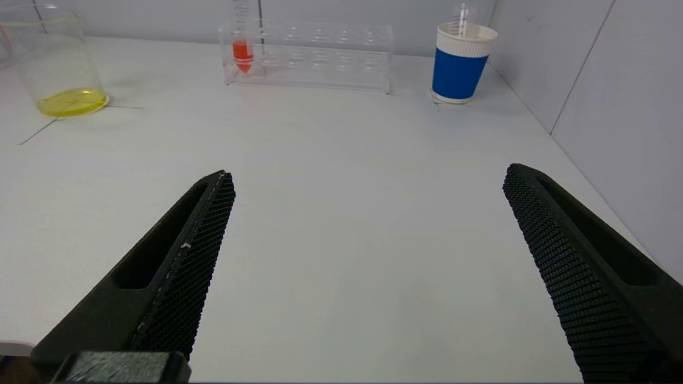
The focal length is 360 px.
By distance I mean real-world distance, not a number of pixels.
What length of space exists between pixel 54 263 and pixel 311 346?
7.74 inches

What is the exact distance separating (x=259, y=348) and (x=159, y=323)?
0.522 feet

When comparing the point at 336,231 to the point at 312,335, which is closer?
the point at 312,335

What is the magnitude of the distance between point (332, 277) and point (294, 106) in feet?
0.904

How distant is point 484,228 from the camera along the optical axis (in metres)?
0.310

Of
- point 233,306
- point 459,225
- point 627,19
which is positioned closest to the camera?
point 233,306

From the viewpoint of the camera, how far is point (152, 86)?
19.67 inches

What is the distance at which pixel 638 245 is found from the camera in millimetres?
307

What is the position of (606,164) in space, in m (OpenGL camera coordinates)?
(0.261, 0.027, -0.353)

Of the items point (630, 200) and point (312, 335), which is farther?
point (630, 200)

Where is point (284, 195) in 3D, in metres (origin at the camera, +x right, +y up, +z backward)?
(-0.052, -0.003, -0.329)

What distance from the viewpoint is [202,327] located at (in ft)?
0.736

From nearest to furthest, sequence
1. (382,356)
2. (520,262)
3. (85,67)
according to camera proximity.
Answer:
(382,356), (520,262), (85,67)

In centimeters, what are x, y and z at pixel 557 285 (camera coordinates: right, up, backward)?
(5.6, -2.4, -9.3)

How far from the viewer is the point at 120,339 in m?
0.065

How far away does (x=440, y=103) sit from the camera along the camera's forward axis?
0.503 meters

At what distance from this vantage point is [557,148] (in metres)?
0.425

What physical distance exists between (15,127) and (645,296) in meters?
0.539

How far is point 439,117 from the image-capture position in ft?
1.538

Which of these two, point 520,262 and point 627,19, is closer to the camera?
point 520,262

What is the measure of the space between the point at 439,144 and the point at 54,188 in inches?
15.21

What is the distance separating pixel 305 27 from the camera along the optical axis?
25.40 inches

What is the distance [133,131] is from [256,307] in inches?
11.14
